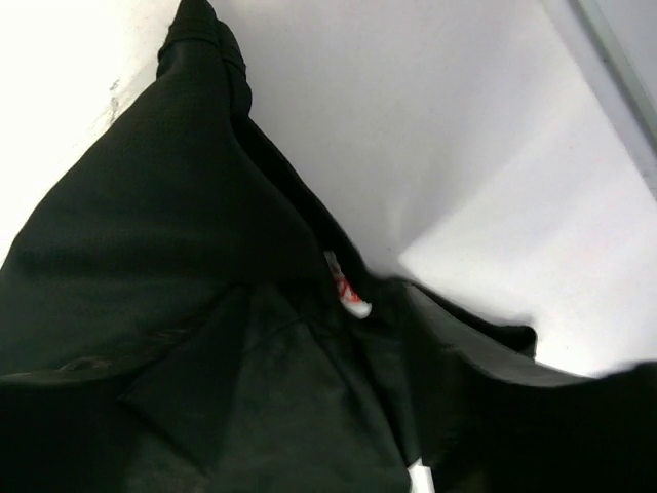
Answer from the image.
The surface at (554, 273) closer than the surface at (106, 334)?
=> No
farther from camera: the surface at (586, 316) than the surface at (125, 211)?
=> Yes
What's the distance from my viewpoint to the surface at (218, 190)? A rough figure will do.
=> 0.12 metres
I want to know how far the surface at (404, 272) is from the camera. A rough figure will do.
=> 0.17 metres
